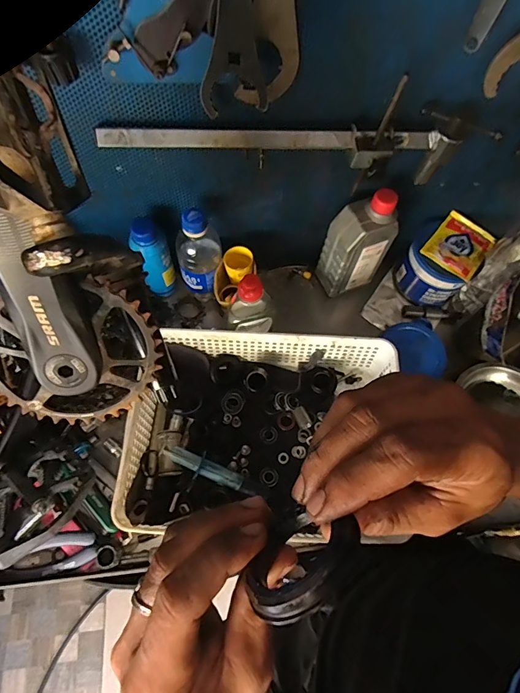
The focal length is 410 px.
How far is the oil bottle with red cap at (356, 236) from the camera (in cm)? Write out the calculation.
Opposite edges: (388, 187), (326, 294)
Actual size: about 17.7 cm
Size in the image = sqrt((388 - 326)^2 + (294 - 187)^2) = 124 px
Distance = focal length * actual size / size in the image = 410 * 17.7 / 124 = 58.5 cm
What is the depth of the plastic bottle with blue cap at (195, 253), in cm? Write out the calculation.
Opposite edges: (191, 208), (208, 298)
Actual size: about 12.9 cm
Size in the image = sqrt((208 - 191)^2 + (298 - 208)^2) = 92 px
Distance = focal length * actual size / size in the image = 410 * 12.9 / 92 = 57.5 cm
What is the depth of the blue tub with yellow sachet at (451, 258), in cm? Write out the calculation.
Opposite edges: (473, 222), (409, 302)
Actual size: about 15.9 cm
Size in the image = sqrt((473 - 409)^2 + (302 - 222)^2) = 102 px
Distance = focal length * actual size / size in the image = 410 * 15.9 / 102 = 63.9 cm
